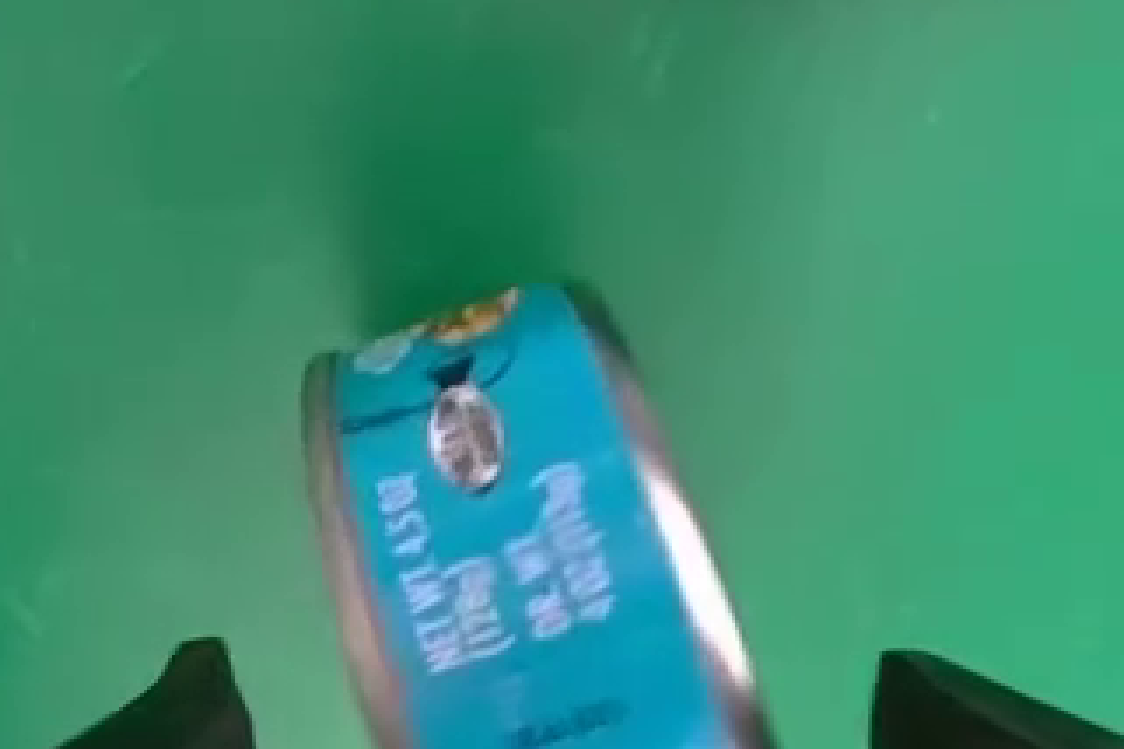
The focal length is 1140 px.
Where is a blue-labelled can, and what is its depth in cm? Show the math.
Pixel: (540, 694)
Opposite edges: (364, 721), (728, 594)
Size in the image = √((728 − 364)² + (721 − 594)²) = 386 px
Actual size ≈ 3.5 cm
Distance from the camera = focal length × actual size / size in the image = 1140 × 3.5 / 386 = 10.3 cm
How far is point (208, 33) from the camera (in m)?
0.143
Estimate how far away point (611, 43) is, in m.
0.146
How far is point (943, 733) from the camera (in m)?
0.094
